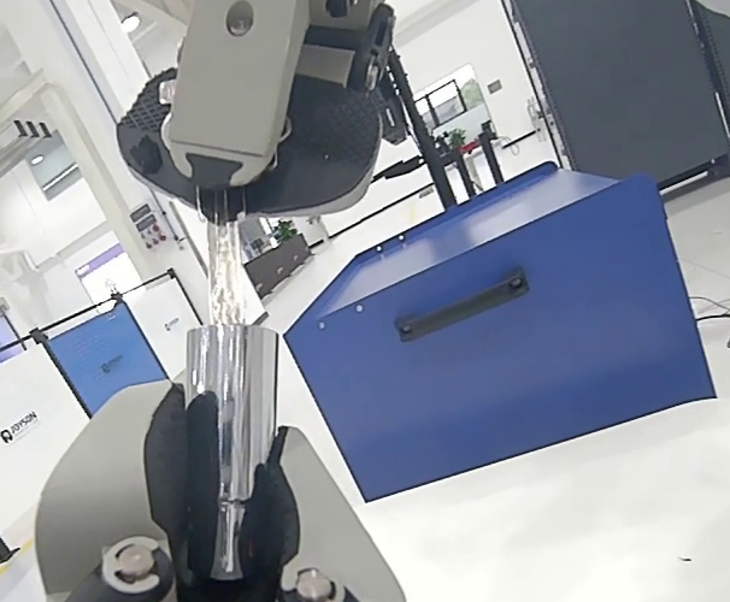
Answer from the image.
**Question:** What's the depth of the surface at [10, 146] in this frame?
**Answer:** 5.48 m

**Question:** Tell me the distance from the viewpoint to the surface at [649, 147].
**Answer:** 4.19 m

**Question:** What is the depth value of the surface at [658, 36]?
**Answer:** 4.07 m

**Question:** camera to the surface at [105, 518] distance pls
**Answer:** 0.08 m

